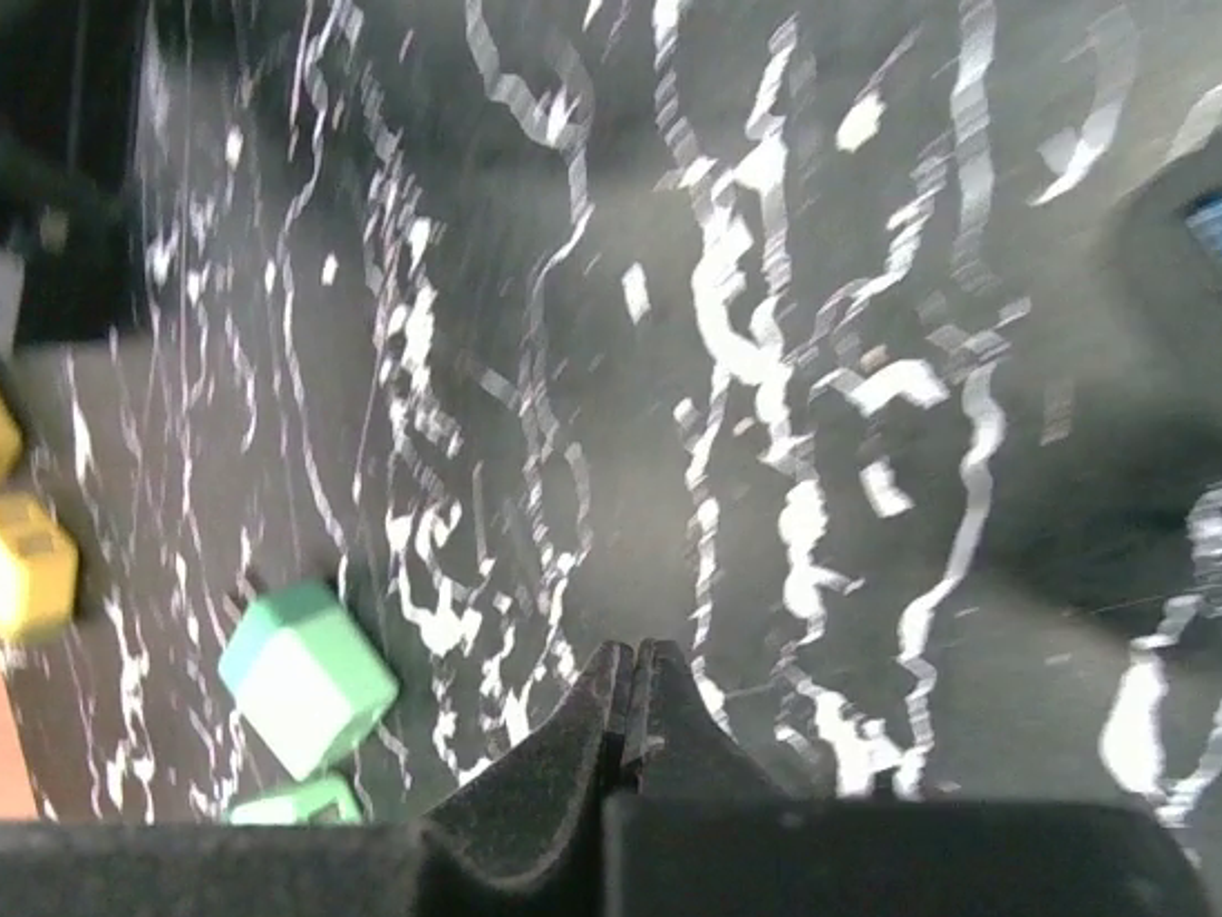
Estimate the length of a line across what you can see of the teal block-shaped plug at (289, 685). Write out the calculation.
True span ≈ 4.5 cm
Edges: (248, 720), (360, 628)
Apparent span = √((360 - 248)² + (720 - 628)²) = 145 px
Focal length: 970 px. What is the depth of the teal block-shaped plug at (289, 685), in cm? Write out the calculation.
Distance = focal length × true span / apparent span = 970 × 4.5 / 145 = 30.1 cm
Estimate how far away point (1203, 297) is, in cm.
12.7
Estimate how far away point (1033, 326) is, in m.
0.168
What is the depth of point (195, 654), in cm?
35.8
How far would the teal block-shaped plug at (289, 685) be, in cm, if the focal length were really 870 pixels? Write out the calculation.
Distance = focal length × true span / apparent span = 870 × 4.5 / 145 = 27.0 cm
